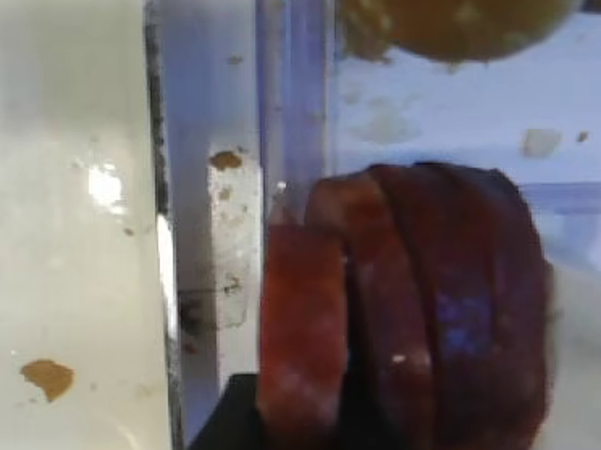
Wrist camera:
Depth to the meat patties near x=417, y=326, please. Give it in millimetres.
118 mm.
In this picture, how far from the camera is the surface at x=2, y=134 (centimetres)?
16.7 cm.
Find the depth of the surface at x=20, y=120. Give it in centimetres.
16.6 cm, roughly.
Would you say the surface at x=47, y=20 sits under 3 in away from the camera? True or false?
False.
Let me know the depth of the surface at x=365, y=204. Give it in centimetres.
Roughly 12.4 cm.
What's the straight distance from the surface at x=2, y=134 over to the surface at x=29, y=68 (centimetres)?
Roughly 1.6 cm.
